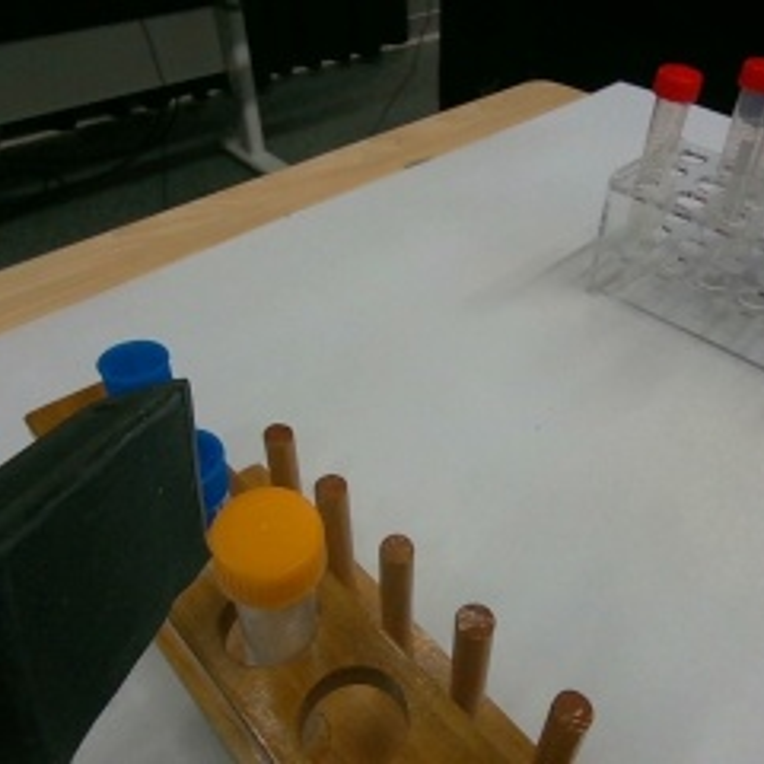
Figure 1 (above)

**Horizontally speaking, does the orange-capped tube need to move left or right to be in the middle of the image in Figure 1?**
right

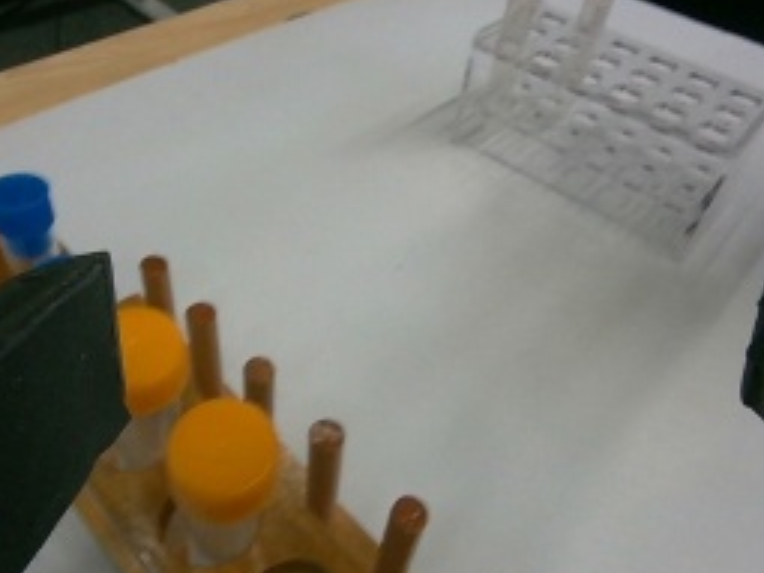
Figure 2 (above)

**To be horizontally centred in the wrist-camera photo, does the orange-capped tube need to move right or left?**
right

